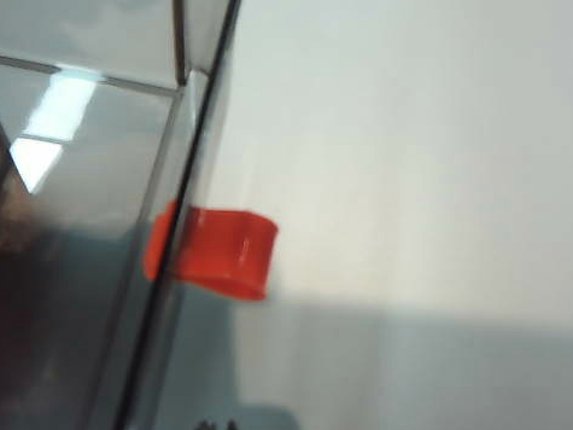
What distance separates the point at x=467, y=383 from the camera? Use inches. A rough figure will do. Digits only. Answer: 7
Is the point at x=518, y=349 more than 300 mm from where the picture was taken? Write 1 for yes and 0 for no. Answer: 0
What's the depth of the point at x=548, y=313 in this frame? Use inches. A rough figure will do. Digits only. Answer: 8
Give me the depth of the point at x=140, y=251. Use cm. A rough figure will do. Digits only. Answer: 18
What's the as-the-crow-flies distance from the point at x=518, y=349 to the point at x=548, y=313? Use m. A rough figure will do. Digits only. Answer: 0.02
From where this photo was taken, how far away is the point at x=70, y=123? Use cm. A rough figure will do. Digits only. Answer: 21
